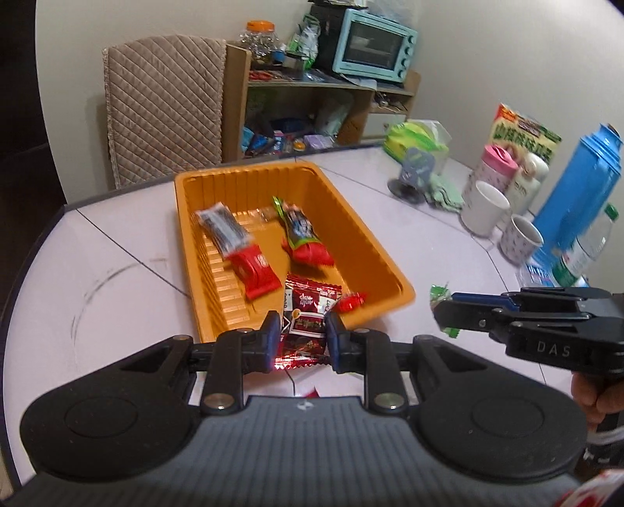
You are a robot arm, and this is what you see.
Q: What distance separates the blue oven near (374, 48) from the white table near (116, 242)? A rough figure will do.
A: 126 centimeters or so.
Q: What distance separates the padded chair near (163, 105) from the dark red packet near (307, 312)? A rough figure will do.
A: 99 centimeters or so.
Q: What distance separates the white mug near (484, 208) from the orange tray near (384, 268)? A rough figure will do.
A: 31 centimeters or so.
